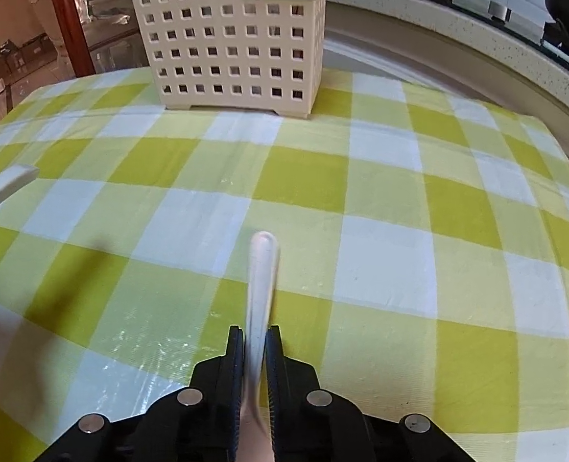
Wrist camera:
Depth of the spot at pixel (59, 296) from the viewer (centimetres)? 14.5
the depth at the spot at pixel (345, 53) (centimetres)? 51.7
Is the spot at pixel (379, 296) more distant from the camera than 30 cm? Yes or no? no
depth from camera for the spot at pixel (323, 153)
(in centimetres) 22.4
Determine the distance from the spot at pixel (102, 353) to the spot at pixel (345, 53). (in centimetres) 59.0
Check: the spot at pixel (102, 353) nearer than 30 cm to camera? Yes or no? yes
